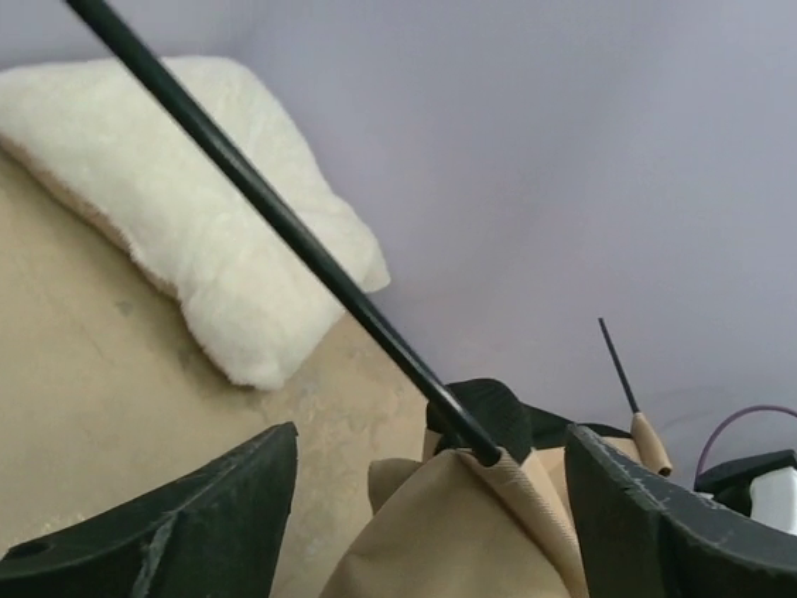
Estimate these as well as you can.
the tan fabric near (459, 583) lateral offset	0.9 cm right
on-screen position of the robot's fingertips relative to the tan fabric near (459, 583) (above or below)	above
